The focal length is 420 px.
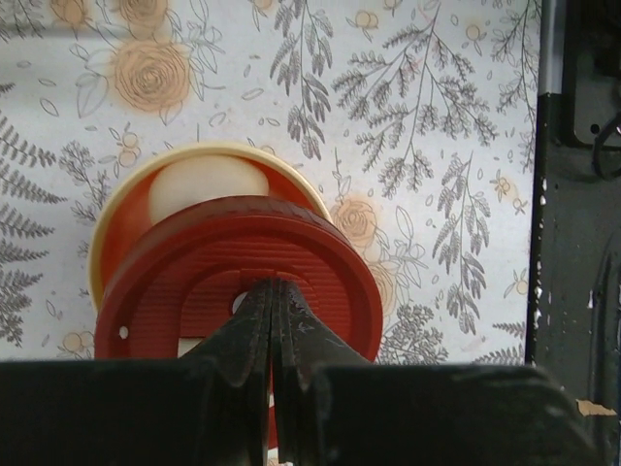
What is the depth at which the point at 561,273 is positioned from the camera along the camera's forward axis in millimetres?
271

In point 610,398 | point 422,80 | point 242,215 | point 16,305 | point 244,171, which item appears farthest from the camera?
point 610,398

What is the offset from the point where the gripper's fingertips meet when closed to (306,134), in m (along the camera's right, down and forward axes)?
(0.009, -0.077, 0.094)

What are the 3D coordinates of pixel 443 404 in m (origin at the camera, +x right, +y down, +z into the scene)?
(0.010, 0.013, 0.032)

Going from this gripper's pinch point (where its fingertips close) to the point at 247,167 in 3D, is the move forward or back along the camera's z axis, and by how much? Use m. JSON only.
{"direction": "forward", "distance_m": 0.042}

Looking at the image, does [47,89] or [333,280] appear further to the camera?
[47,89]

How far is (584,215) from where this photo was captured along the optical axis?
273mm

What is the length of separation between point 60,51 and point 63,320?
0.482 ft

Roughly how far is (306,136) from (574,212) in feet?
0.58

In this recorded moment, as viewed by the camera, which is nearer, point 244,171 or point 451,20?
point 244,171

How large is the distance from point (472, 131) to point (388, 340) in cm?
13.7

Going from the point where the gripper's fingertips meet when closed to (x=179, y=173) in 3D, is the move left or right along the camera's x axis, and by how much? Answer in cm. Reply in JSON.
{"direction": "left", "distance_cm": 4.7}

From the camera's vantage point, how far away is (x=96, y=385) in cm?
3.1

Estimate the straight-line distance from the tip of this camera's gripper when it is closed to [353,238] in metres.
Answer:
0.11

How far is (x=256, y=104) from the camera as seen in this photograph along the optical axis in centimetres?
23.8

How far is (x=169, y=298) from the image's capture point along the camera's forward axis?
136 mm

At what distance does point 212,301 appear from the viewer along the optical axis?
0.457ft

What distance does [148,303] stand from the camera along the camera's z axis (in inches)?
5.30

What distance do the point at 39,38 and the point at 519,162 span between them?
288 mm

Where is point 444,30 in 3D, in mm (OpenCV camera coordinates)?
(81, -123, 259)

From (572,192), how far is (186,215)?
0.808 ft

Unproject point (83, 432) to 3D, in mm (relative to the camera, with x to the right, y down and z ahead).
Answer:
(-16, 14, 29)

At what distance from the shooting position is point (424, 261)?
0.26m

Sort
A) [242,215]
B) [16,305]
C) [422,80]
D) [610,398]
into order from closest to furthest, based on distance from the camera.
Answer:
[242,215] → [16,305] → [422,80] → [610,398]

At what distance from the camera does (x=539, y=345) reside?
26.9cm

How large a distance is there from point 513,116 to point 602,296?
12.8 cm
